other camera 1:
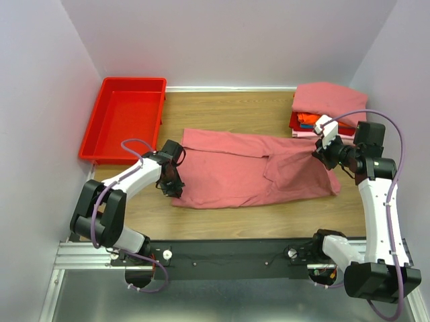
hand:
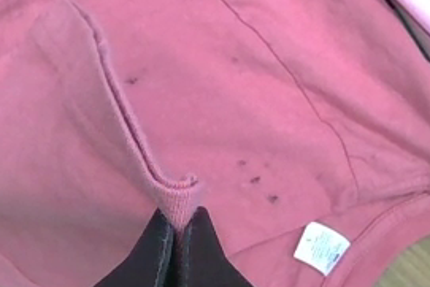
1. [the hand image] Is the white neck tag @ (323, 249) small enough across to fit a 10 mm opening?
nope
